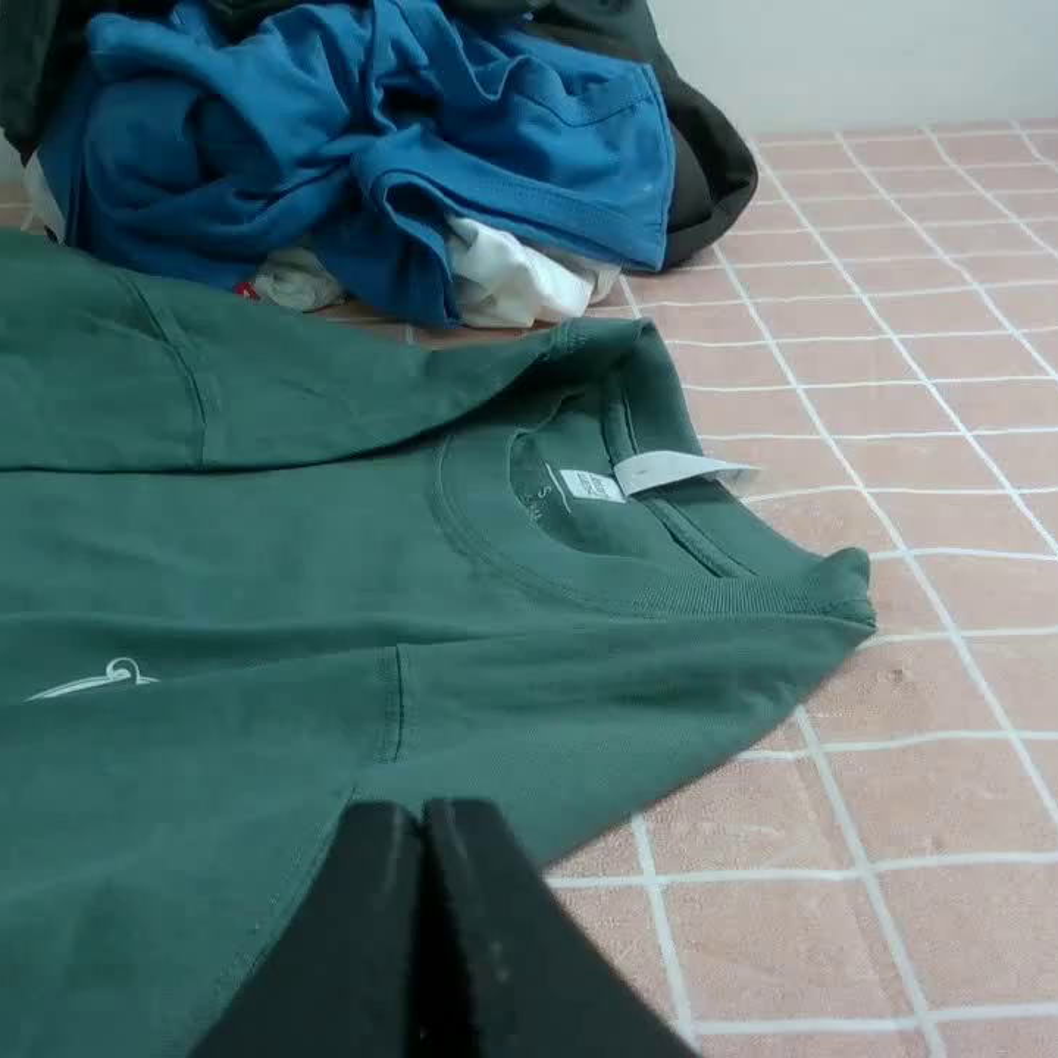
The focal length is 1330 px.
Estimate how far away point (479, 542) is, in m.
0.408
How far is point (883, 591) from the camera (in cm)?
37.9
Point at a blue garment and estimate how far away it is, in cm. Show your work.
Pixel: (372, 122)
Endpoints: (68, 97), (668, 205)
Span in pixels = sqrt((668 - 68)^2 + (205 - 97)^2) = 610 px
Real span ≈ 24.4 cm
Distance from the camera = focal length * real span / span in pixels = 1330 * 24.4 / 610 = 53.2 cm
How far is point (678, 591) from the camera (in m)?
0.382
